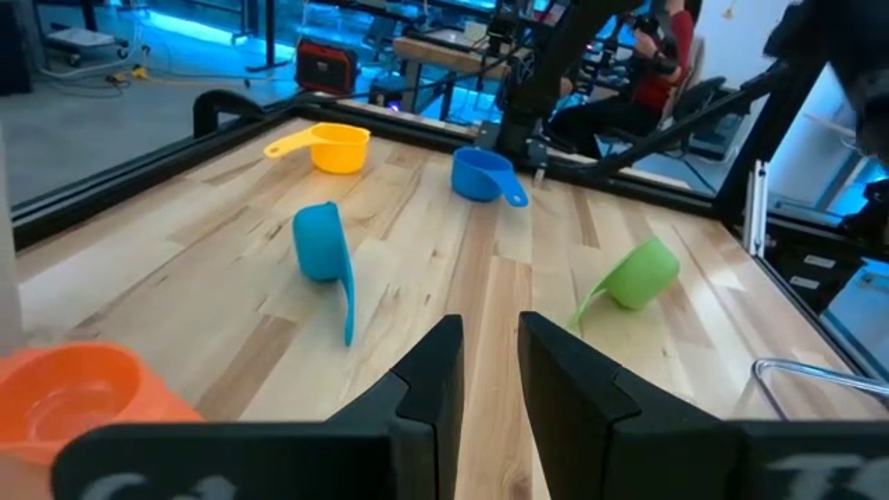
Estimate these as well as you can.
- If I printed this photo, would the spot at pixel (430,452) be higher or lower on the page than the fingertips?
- lower
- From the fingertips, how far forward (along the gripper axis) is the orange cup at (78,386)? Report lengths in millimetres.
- about 105 millimeters
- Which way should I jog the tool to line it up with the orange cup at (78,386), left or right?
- left
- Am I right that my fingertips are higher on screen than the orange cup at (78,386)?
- yes
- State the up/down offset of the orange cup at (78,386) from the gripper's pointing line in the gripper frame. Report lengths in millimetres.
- down by 94 millimeters
